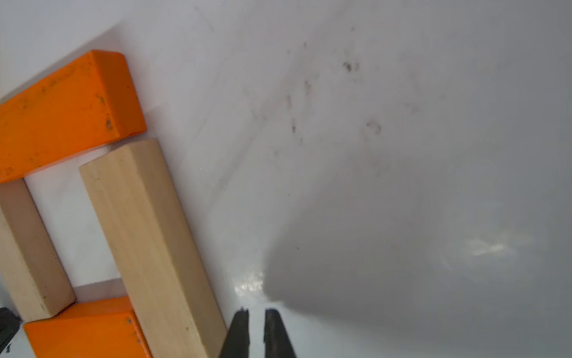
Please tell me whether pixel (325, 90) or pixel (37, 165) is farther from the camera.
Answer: pixel (37, 165)
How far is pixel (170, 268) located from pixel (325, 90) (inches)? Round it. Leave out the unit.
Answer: 3
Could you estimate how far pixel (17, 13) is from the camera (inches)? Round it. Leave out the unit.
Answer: 4
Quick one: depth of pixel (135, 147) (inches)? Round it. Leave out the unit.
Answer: 4
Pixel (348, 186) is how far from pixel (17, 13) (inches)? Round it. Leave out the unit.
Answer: 6
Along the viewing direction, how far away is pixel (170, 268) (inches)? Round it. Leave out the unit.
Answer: 4
